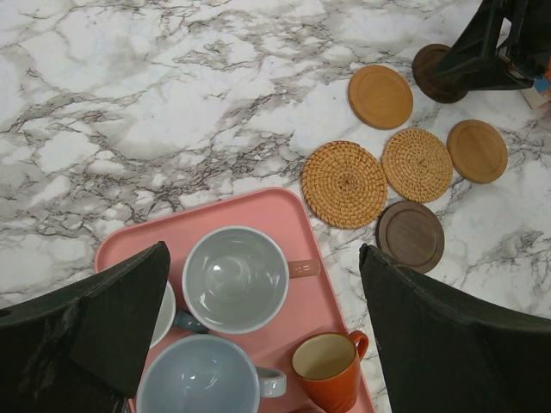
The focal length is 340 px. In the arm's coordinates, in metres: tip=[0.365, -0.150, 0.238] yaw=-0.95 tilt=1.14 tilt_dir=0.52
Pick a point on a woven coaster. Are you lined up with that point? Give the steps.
Woven coaster: pixel (343, 176)
Spot straight below the gripper: (231, 277)
Error right in the image ≈ 0.130 m
Error up in the image ≈ 0.121 m
Image right, in the arm's axes = (cos(yaw), sin(yaw)) = (cos(-0.95), sin(-0.95)) = (0.582, -0.813)
Image up, in the arm's axes = (-sin(yaw), cos(yaw)) = (0.813, 0.582)
Move = error right × image right + error up × image up = 0.130 × (0.582, -0.813) + 0.121 × (0.813, 0.582) = (0.174, -0.035) m
Goal = tip + move = (0.365, -0.150) + (0.174, -0.035) = (0.539, -0.185) m
Distance to move = √(0.174² + (-0.035)²) = 0.177 m
Lined up (within 0.02 m)? 0.177 ≥ 0.02, so no
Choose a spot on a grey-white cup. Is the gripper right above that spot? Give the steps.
Grey-white cup: pixel (203, 373)
Spot straight below the gripper: (231, 277)
Error right in the image ≈ -0.021 m
Error up in the image ≈ -0.083 m
Image right, in the arm's axes = (cos(yaw), sin(yaw)) = (cos(-0.95), sin(-0.95)) = (0.582, -0.813)
Image up, in the arm's axes = (-sin(yaw), cos(yaw)) = (0.813, 0.582)
Move = error right × image right + error up × image up = -0.021 × (0.582, -0.813) + (-0.083) × (0.813, 0.582) = (-0.080, -0.031) m
Goal = tip + move = (0.365, -0.150) + (-0.080, -0.031) = (0.285, -0.181) m
Distance to move = √((-0.080)² + (-0.031)²) = 0.086 m
Lined up (within 0.02 m)? 0.086 ≥ 0.02, so no
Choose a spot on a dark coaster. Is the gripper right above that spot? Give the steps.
Dark coaster: pixel (410, 232)
Spot straight below the gripper: (231, 277)
Error right in the image ≈ 0.214 m
Error up in the image ≈ 0.056 m
Image right, in the arm's axes = (cos(yaw), sin(yaw)) = (cos(-0.95), sin(-0.95)) = (0.582, -0.813)
Image up, in the arm's axes = (-sin(yaw), cos(yaw)) = (0.813, 0.582)
Move = error right × image right + error up × image up = 0.214 × (0.582, -0.813) + 0.056 × (0.813, 0.582) = (0.170, -0.141) m
Goal = tip + move = (0.365, -0.150) + (0.170, -0.141) = (0.535, -0.291) m
Distance to move = √(0.170² + (-0.141)²) = 0.221 m
Lined up (within 0.02 m)? 0.221 ≥ 0.02, so no
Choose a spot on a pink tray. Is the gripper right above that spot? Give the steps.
Pink tray: pixel (274, 211)
Spot straight below the gripper: (231, 277)
Error right in the image ≈ 0.048 m
Error up in the image ≈ 0.075 m
Image right, in the arm's axes = (cos(yaw), sin(yaw)) = (cos(-0.95), sin(-0.95)) = (0.582, -0.813)
Image up, in the arm's axes = (-sin(yaw), cos(yaw)) = (0.813, 0.582)
Move = error right × image right + error up × image up = 0.048 × (0.582, -0.813) + 0.075 × (0.813, 0.582) = (0.089, 0.005) m
Goal = tip + move = (0.365, -0.150) + (0.089, 0.005) = (0.454, -0.145) m
Distance to move = √(0.089² + 0.005²) = 0.089 m
Lined up (within 0.02 m)? 0.089 ≥ 0.02, so no
